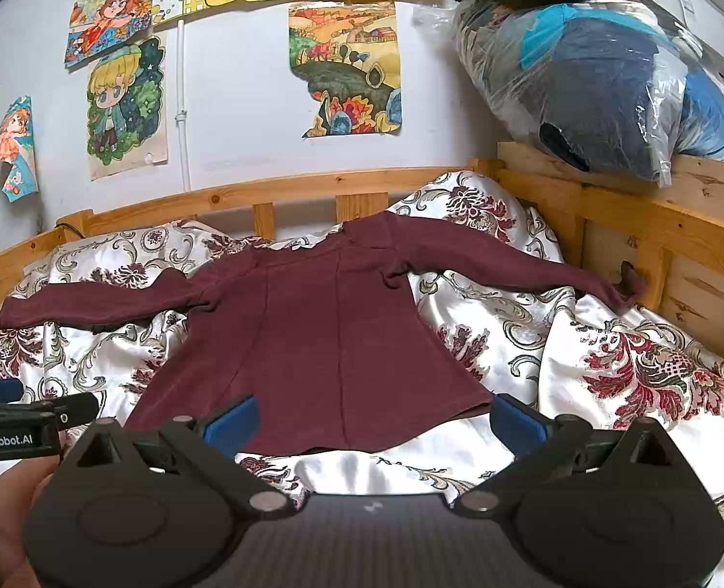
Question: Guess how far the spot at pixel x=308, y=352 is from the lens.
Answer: 44.2 cm

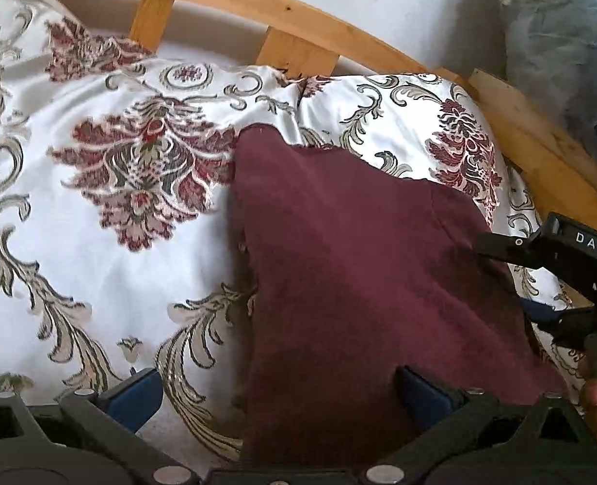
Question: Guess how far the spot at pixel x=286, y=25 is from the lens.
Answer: 45.6 cm

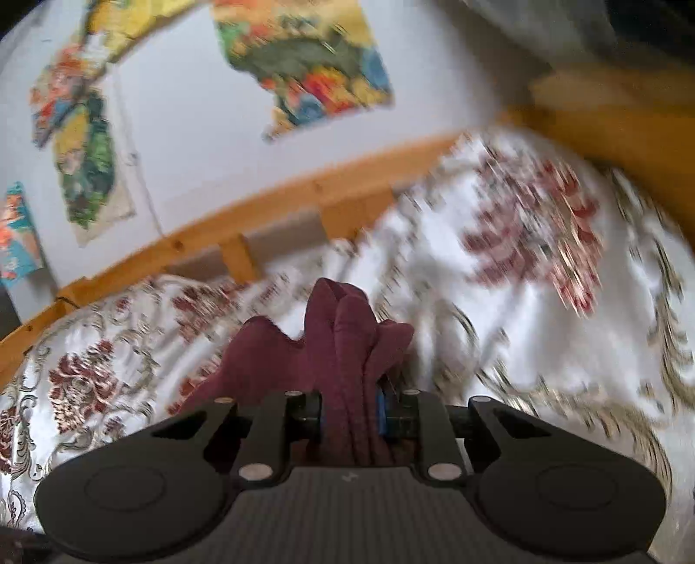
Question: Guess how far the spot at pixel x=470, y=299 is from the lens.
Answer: 23.7 cm

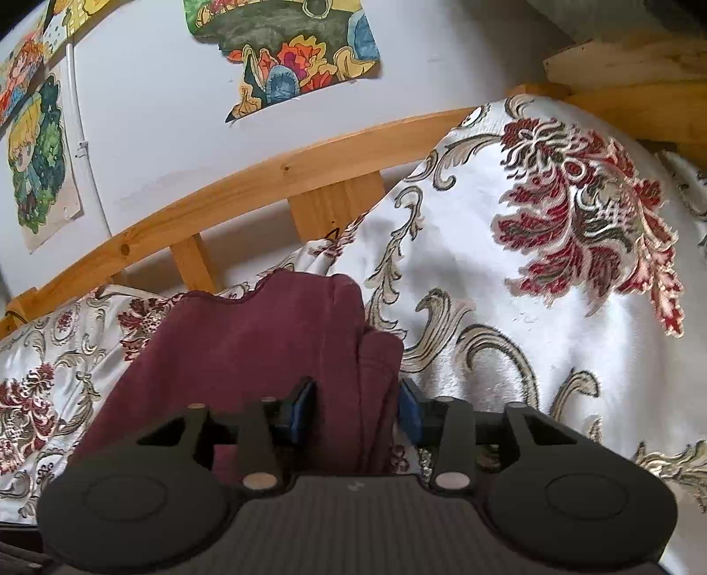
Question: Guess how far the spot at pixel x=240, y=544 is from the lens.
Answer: 4.0 cm

